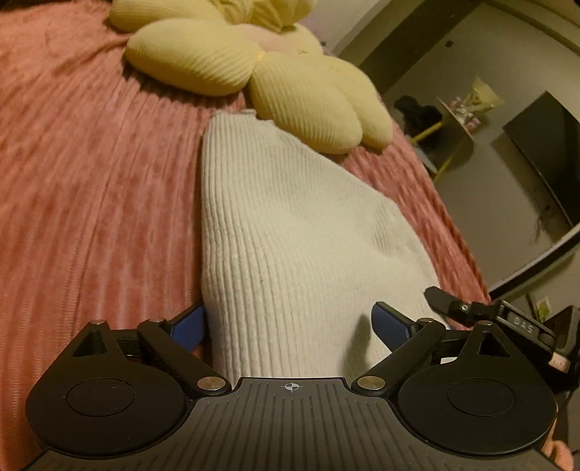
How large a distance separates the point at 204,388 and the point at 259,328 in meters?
0.057

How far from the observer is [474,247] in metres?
1.525

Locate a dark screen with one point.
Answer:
[544, 152]

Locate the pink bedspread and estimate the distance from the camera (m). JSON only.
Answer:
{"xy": [91, 181], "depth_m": 0.133}

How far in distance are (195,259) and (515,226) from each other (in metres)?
1.871

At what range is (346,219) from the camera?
206 millimetres

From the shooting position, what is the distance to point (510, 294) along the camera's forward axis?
1044mm

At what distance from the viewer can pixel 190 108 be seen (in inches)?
8.70

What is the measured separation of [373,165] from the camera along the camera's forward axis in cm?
36.9

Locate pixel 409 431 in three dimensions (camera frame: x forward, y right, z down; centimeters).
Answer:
(4.3, 2.5, 4.1)

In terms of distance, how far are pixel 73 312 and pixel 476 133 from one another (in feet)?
7.686

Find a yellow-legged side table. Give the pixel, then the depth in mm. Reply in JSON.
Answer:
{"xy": [454, 132], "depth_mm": 1753}

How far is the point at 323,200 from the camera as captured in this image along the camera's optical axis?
204 mm

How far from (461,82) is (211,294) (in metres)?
2.686

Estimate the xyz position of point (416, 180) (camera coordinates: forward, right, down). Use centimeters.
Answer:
(47.0, 24.0, -11.3)

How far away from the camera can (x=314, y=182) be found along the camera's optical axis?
0.693 ft

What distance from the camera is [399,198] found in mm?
354

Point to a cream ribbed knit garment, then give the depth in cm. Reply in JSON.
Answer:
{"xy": [290, 232], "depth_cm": 16.2}

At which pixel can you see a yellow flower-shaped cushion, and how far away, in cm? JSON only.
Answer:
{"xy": [261, 73], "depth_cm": 26.5}

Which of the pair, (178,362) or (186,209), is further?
(186,209)

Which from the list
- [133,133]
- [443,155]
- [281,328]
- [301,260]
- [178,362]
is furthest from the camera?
[443,155]

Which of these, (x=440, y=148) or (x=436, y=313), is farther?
(x=440, y=148)
